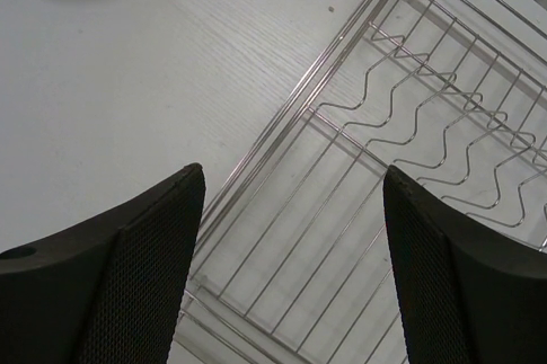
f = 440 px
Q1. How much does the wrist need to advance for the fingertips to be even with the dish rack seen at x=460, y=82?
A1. 10.0 in

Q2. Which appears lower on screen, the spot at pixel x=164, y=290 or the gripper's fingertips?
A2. the spot at pixel x=164, y=290

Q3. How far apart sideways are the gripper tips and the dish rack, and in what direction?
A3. right 6.5 in

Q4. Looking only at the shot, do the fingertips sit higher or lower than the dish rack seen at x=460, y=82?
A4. lower

